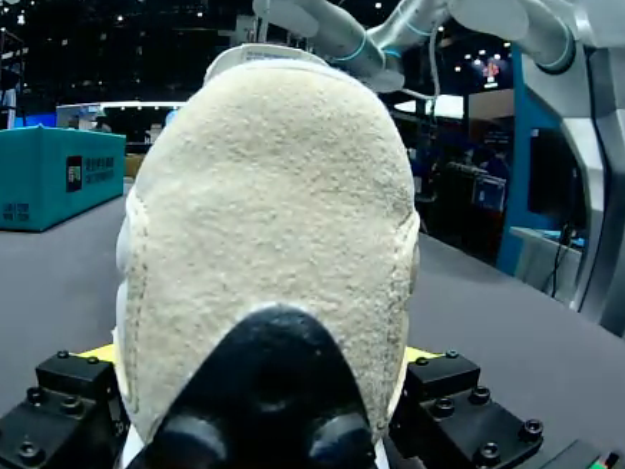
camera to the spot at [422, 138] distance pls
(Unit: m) Approx. 2.747 m
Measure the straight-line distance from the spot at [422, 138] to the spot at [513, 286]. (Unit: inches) Approx. 109.0 in
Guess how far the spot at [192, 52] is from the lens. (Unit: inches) Approx. 175.6 in
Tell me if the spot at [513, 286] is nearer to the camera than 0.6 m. Yes
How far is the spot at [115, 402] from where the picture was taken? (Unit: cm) Approx. 6.0 cm
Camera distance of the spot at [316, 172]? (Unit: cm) Approx. 6.3 cm
